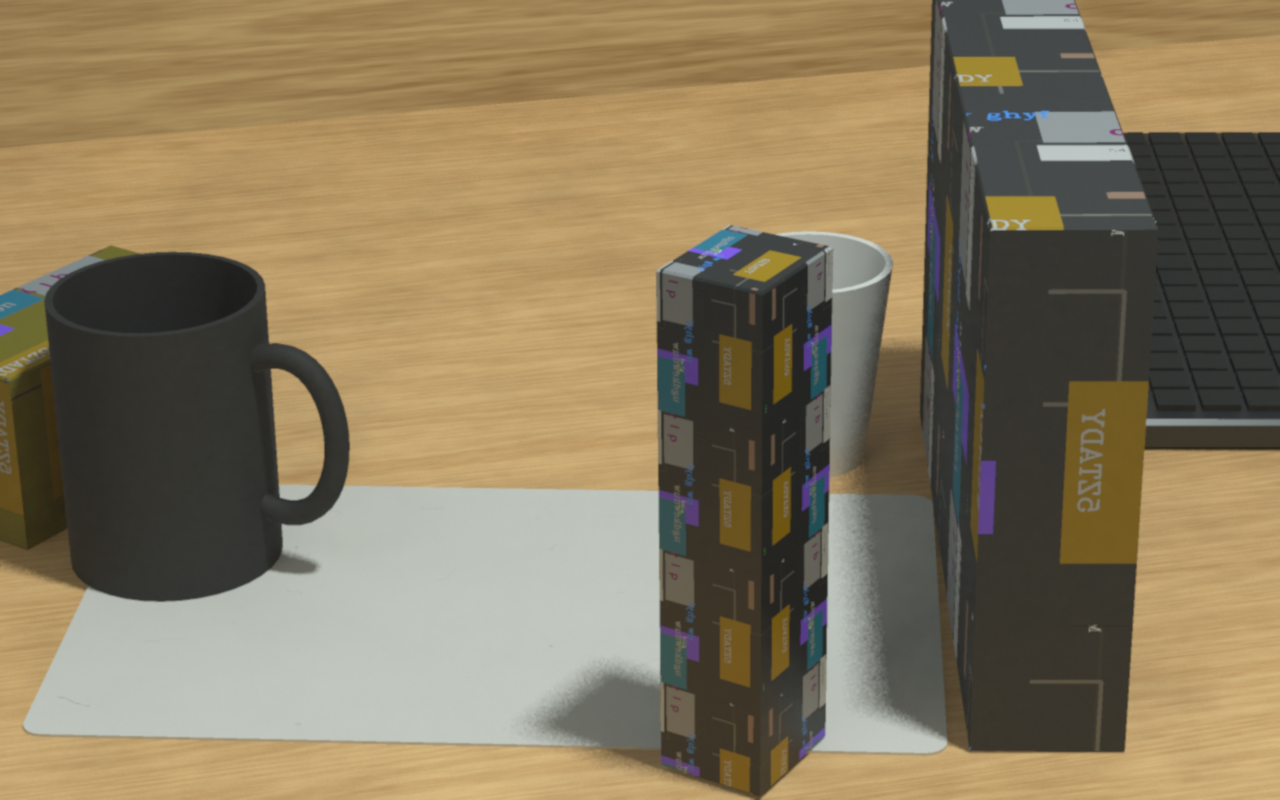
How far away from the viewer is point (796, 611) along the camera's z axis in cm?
102.3

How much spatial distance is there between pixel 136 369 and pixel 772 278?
0.28m

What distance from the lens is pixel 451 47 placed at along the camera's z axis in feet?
5.47

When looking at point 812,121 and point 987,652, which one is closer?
point 987,652

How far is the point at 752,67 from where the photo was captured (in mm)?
1713

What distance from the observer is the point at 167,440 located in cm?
113.4

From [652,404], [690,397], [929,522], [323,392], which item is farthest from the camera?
[652,404]

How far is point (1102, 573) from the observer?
102.6 centimetres

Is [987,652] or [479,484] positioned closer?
[987,652]

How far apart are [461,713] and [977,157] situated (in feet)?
0.88

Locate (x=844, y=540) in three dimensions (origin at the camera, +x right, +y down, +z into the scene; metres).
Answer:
(0.081, 0.056, 1.201)

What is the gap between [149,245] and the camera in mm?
1500

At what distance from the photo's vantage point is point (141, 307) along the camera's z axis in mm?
1195

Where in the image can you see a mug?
(177, 425)

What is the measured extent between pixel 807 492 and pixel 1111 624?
117mm

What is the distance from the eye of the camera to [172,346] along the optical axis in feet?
3.67

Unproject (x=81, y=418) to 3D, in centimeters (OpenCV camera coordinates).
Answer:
(-21.0, 0.7, 113.9)

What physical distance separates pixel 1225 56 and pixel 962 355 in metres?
0.72
